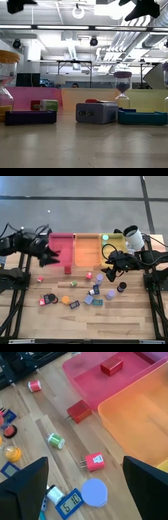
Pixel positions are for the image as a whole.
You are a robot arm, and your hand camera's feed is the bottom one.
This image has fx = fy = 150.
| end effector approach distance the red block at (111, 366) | 41.8 centimeters |
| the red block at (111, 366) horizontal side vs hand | right |
